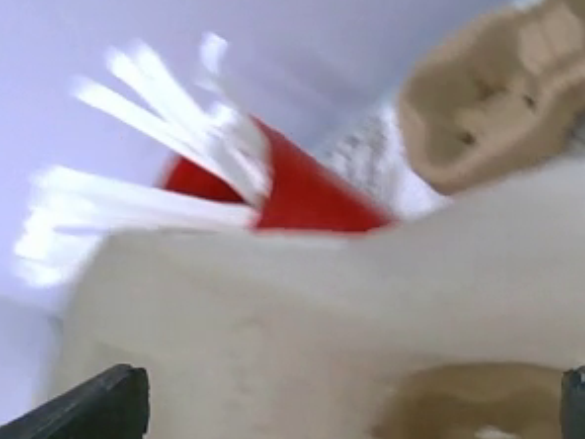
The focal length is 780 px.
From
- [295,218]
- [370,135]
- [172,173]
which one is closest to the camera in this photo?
[295,218]

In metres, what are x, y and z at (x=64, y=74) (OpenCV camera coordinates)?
(-0.169, -0.108, 0.617)

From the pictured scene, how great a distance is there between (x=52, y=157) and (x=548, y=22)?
424 millimetres

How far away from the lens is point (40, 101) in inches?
24.97

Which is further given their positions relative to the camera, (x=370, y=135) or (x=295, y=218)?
(x=370, y=135)

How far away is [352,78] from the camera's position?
2.139ft

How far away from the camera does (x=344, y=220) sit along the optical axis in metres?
0.461

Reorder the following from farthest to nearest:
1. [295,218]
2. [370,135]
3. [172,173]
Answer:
[370,135], [172,173], [295,218]

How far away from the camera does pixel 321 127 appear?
69.1cm

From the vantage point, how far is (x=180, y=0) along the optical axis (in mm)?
580

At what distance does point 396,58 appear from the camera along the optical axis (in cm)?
64.0

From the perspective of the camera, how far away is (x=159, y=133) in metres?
0.481

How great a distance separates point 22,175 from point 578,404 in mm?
628

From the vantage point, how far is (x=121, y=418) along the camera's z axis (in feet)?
0.457

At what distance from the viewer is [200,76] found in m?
0.632

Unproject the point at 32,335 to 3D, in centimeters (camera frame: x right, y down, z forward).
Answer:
(-26.6, 12.1, 82.6)

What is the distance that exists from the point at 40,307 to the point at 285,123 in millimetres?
350

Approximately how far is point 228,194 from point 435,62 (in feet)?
0.517

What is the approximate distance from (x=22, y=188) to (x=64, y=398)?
1.998 ft

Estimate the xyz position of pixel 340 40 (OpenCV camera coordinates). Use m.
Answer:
(0.039, -0.139, 0.621)

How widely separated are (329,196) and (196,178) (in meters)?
0.091

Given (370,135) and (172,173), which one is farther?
(370,135)
